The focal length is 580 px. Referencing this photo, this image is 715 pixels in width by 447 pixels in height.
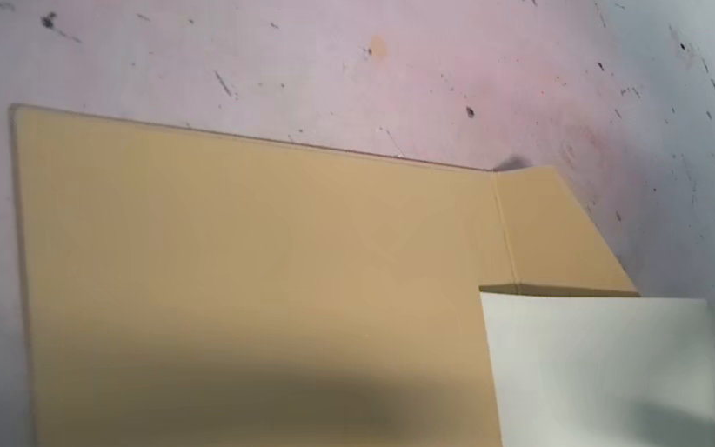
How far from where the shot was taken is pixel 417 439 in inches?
4.92

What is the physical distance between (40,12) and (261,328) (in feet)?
0.207

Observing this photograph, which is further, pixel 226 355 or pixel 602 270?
pixel 602 270

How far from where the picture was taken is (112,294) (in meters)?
0.107

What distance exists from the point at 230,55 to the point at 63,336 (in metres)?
0.063

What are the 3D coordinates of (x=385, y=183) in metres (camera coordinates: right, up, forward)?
(0.008, 0.008, 0.146)

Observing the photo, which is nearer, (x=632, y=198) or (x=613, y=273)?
(x=613, y=273)

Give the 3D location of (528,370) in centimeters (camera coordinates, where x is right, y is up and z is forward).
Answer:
(4.5, -3.6, 14.4)

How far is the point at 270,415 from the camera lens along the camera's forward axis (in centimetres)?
11.2

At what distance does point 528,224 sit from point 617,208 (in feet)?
0.190

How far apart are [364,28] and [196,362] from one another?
3.65 inches

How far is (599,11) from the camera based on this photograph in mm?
249

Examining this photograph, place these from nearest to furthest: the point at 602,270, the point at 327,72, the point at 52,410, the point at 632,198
the point at 52,410, the point at 327,72, the point at 602,270, the point at 632,198

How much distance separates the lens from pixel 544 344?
0.147 meters

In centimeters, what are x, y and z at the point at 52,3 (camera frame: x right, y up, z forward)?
(-5.1, 3.5, 12.0)

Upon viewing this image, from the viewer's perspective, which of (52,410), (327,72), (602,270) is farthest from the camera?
(602,270)

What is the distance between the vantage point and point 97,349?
0.102 metres

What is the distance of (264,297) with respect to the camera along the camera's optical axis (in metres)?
0.120

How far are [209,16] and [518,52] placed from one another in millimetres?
109

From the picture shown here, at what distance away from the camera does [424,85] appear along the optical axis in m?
0.166

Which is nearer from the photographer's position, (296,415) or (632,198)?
(296,415)

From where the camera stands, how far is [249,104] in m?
0.133

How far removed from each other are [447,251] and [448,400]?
0.036 m
